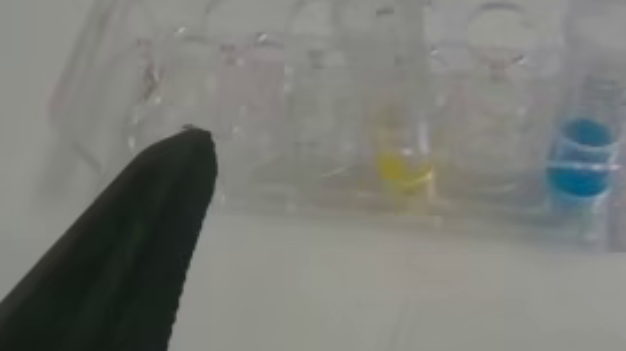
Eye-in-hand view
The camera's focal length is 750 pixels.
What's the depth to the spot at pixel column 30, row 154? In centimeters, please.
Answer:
38.8
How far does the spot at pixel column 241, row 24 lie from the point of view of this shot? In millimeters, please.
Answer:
406
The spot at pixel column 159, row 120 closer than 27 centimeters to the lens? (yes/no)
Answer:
No
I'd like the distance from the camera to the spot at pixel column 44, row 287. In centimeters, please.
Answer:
9.1
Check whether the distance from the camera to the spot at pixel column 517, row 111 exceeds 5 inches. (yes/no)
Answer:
Yes
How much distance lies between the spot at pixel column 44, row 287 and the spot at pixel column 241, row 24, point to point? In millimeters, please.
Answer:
328
